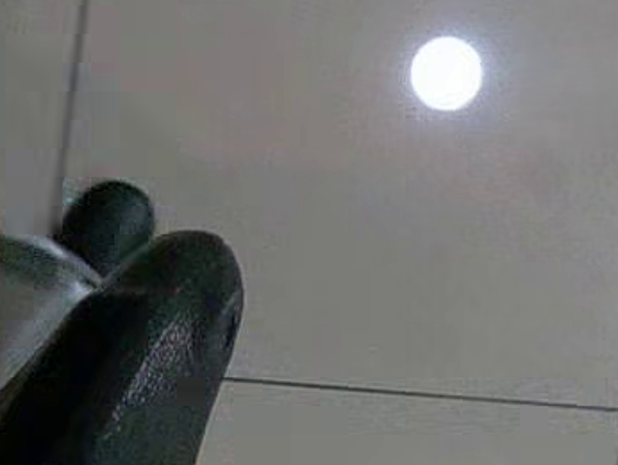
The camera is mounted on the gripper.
farther object (the surface at (275,394) | the surface at (192,408)):
The surface at (275,394).
line length the surface at (493,217) to the surface at (34,405):
25.7 inches.
the surface at (493,217) distance from lens:
27.1 inches.
estimated 3D distance, the surface at (209,374) to the surface at (217,249):
0.7 inches.
extra camera distance the surface at (217,249) compared to the surface at (34,405):
1.5 inches.
